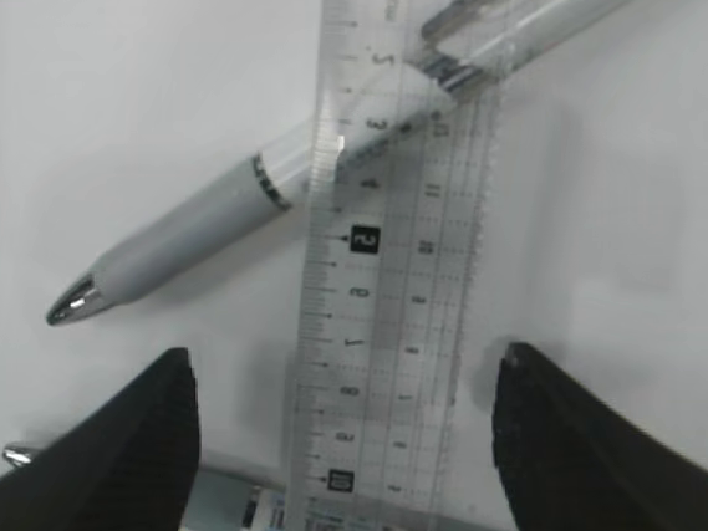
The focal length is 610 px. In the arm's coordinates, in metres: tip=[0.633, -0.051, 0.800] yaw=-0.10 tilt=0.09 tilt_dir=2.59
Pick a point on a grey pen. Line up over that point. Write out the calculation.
Grey pen: pixel (197, 228)
Where the gripper would land: (343, 362)
Offset right in the image ≈ -0.027 m
Offset up in the image ≈ 0.028 m
Image right, in the arm's axes = (cos(yaw), sin(yaw)) = (cos(-0.10), sin(-0.10)) = (0.995, -0.100)
Image up, in the arm's axes = (-sin(yaw), cos(yaw)) = (0.100, 0.995)
Move = offset right · image right + offset up · image up = -0.027 · (0.995, -0.100) + 0.028 · (0.100, 0.995) = (-0.024, 0.031) m
New position = tip + move = (0.633, -0.051) + (-0.024, 0.031) = (0.609, -0.020) m
Distance to move = √((-0.024)² + 0.031²) = 0.039 m
Lined up to begin with (within 0.02 m)? 0.039 ≥ 0.02, so no
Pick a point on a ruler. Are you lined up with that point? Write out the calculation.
Ruler: pixel (386, 271)
Where the gripper would land: (343, 362)
Offset right in the image ≈ 0.008 m
Offset up in the image ≈ 0.022 m
Image right, in the arm's axes = (cos(yaw), sin(yaw)) = (cos(-0.10), sin(-0.10)) = (0.995, -0.100)
Image up, in the arm's axes = (-sin(yaw), cos(yaw)) = (0.100, 0.995)
Move = offset right · image right + offset up · image up = 0.008 · (0.995, -0.100) + 0.022 · (0.100, 0.995) = (0.010, 0.021) m
New position = tip + move = (0.633, -0.051) + (0.010, 0.021) = (0.643, -0.030) m
Distance to move = √(0.010² + 0.021²) = 0.023 m
Lined up (within 0.02 m)? 0.023 ≥ 0.02, so no
